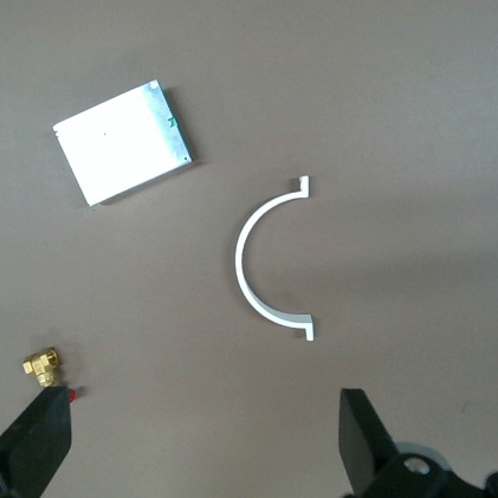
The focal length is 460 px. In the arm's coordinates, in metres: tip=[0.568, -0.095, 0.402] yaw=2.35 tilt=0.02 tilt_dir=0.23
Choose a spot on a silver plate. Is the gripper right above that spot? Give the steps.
Silver plate: at (125, 141)
Spot straight below the gripper: (228, 257)
Gap right in the image ≈ -0.113 m
Gap up in the image ≈ 0.139 m
Image right, in the arm's axes = (cos(yaw), sin(yaw)) = (cos(2.35), sin(2.35)) = (-0.703, 0.711)
Image up, in the arm's axes = (-sin(yaw), cos(yaw)) = (-0.711, -0.703)
Move = gap right * image right + gap up * image up = -0.113 * (-0.703, 0.711) + 0.139 * (-0.711, -0.703) = (-0.019, -0.178) m
New position = tip + move = (0.568, -0.095) + (-0.019, -0.178) = (0.549, -0.273) m
Distance to move = sqrt((-0.019)^2 + (-0.178)^2) = 0.179 m
Lined up (within 0.02 m)? 0.179 >= 0.02, so no
